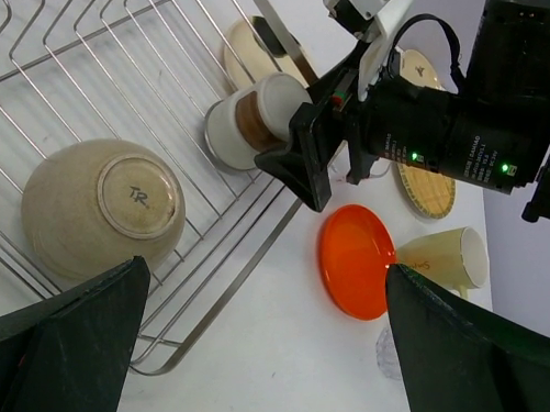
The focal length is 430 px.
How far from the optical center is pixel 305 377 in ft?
1.543

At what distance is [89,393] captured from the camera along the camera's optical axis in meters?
0.105

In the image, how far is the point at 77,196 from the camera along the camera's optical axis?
0.893ft

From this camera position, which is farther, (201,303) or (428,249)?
(428,249)

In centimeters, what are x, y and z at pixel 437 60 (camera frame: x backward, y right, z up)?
(-83.2, 31.6, 28.1)

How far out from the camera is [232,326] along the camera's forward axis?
0.424 meters

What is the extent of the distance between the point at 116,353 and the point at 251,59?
453 millimetres

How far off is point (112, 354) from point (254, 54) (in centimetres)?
46.4

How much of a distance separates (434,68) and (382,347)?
567mm

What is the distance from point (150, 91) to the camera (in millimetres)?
425

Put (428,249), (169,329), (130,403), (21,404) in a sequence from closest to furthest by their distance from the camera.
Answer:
(21,404) → (130,403) → (169,329) → (428,249)

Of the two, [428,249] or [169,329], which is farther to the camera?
[428,249]

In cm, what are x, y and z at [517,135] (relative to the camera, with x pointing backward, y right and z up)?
(-26.2, 15.0, 4.3)

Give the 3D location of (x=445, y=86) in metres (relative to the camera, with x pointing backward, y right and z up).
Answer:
(-0.890, 0.354, 0.248)

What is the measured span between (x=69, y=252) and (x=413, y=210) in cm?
55.3

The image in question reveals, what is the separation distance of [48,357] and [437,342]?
0.086m

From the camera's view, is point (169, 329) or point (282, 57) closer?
point (169, 329)

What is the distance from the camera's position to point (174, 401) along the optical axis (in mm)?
368

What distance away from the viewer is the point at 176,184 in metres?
0.320

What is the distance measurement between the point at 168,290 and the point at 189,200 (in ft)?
0.295

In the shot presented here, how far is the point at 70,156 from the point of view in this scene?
291 millimetres

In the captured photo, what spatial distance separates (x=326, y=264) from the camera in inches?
20.28

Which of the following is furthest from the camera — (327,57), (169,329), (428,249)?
(327,57)
